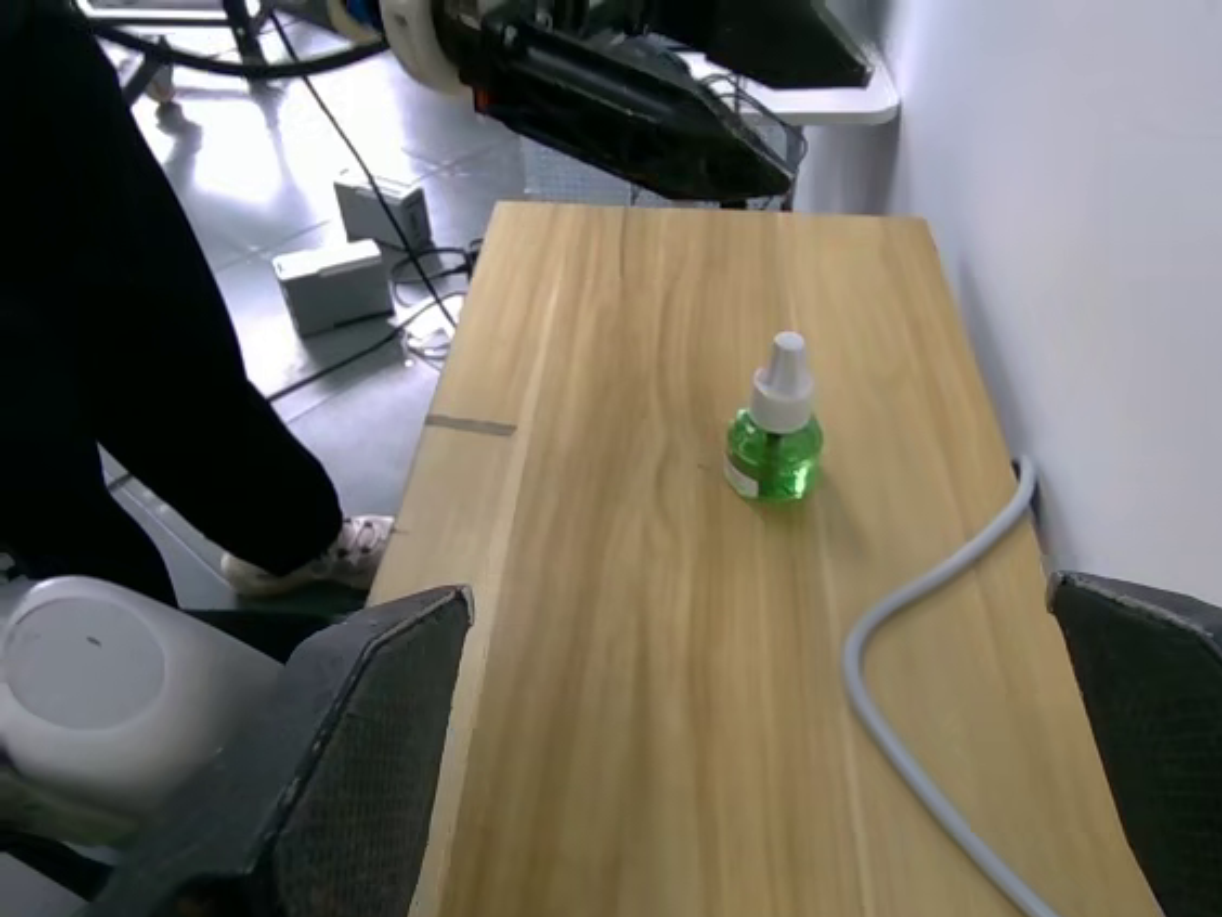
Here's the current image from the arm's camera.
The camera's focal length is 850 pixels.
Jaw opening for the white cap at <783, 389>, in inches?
around 1.0 inches
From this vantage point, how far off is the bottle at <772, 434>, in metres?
around 0.367 metres
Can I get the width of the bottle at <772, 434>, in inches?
around 1.3 inches
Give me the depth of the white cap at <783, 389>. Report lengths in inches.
around 14.0 inches
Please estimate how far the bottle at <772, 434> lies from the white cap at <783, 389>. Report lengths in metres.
around 0.022 metres
